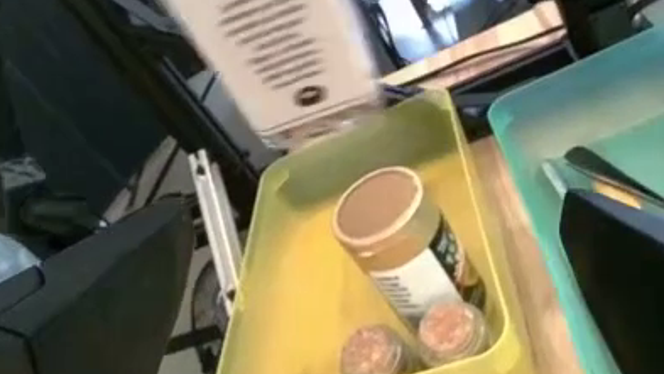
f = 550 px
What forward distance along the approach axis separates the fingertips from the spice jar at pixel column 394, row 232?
15.9 cm.
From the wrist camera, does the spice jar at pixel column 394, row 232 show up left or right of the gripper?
Right.
